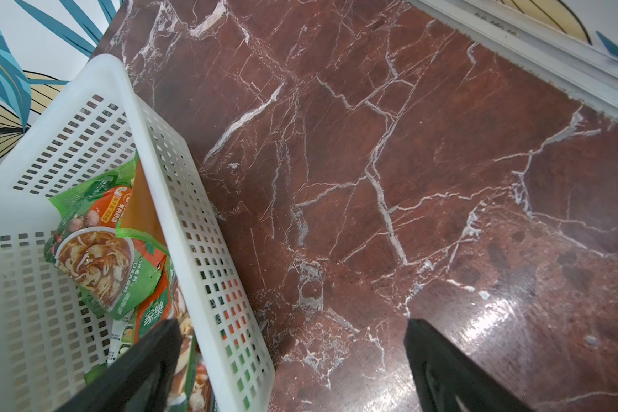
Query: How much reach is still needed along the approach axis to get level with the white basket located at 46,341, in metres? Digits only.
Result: 0.101
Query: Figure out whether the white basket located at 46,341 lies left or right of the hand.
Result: left
